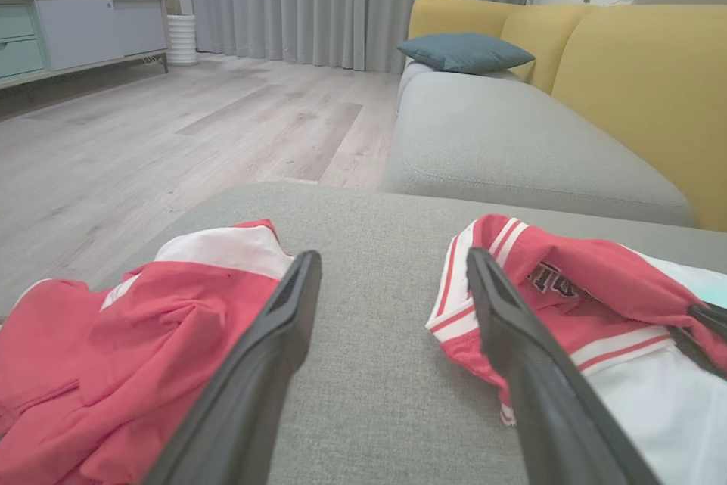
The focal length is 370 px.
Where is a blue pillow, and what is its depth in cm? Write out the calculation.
Position in the image: (466, 51)
Opposite edges: (399, 46), (534, 59)
Apparent span = sqrt((534 - 399)**2 + (59 - 46)**2) = 136 px
Actual span ~ 64.6 cm
Depth = focal length * actual span / apparent span = 370 * 64.6 / 136 = 175.7 cm
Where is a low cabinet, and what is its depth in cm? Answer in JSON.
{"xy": [20, 30], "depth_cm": 155.8}
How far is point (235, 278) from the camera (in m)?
0.24
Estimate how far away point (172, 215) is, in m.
1.06
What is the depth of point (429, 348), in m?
0.25
